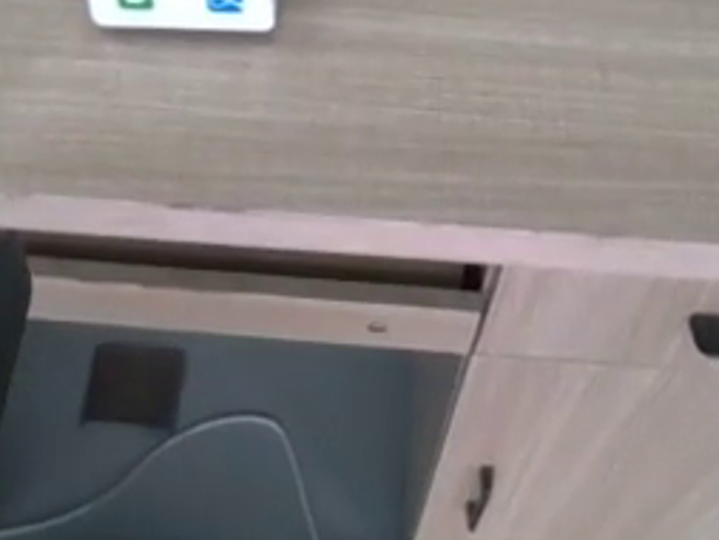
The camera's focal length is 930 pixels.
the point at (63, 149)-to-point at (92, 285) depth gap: 102mm
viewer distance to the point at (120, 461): 1060mm
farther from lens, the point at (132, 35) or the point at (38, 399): the point at (38, 399)
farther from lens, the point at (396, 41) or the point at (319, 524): the point at (319, 524)
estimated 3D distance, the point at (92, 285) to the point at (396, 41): 221mm
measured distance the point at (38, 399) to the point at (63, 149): 746mm
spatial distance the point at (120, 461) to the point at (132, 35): 701mm
